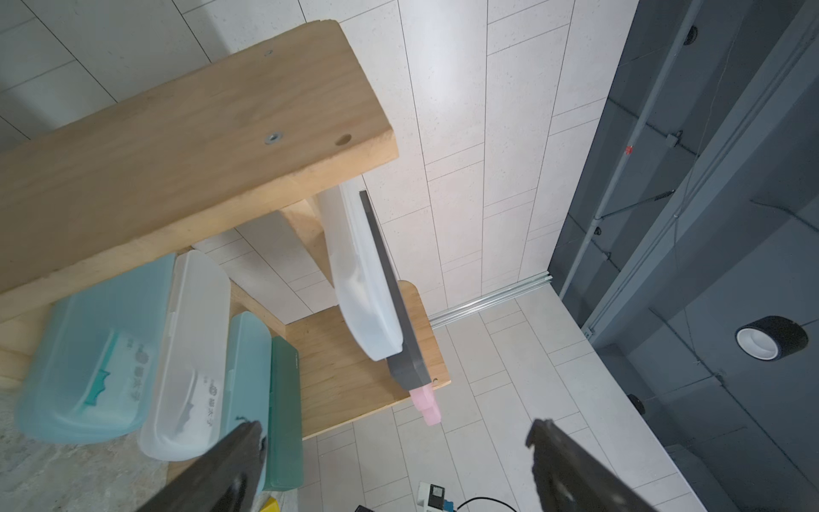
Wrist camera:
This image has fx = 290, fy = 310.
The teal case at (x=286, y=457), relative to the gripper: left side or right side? Left
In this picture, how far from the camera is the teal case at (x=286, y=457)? 379 mm
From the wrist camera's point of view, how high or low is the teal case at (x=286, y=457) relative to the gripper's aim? 292 mm down
